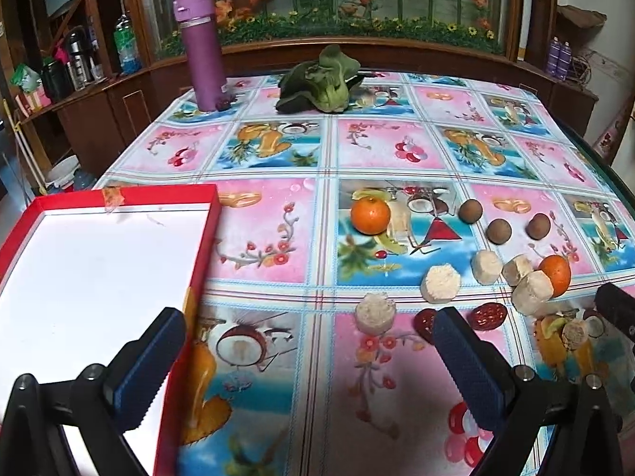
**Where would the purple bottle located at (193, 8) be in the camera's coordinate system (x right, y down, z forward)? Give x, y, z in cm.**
(-17.3, -33.3, 32.4)

